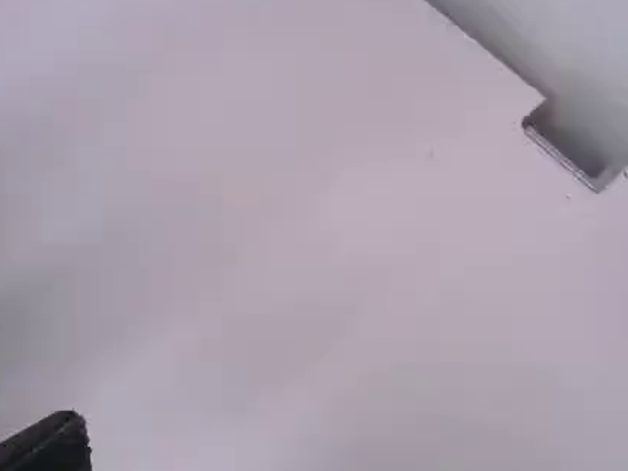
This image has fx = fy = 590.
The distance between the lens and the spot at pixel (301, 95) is 14.8 inches.
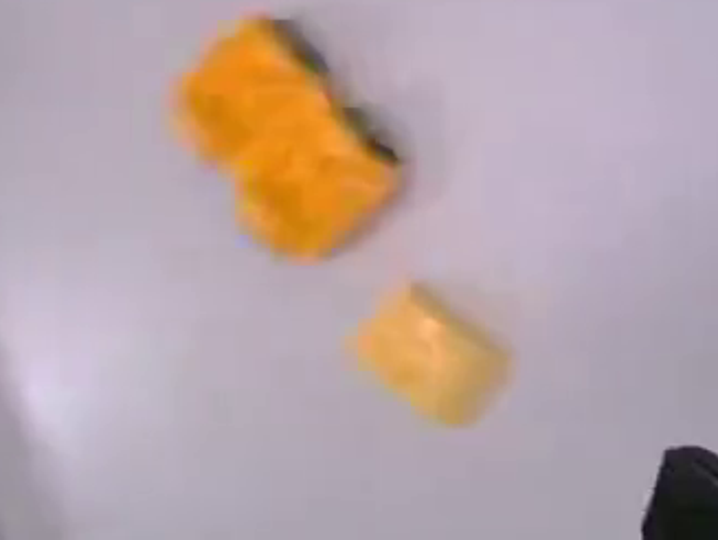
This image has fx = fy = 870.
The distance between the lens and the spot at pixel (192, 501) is 14.9 inches.
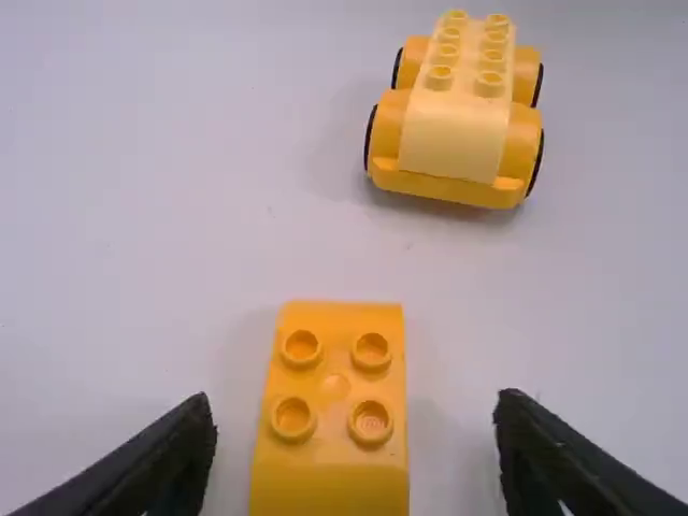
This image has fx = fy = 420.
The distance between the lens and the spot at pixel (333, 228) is 6.0 inches.
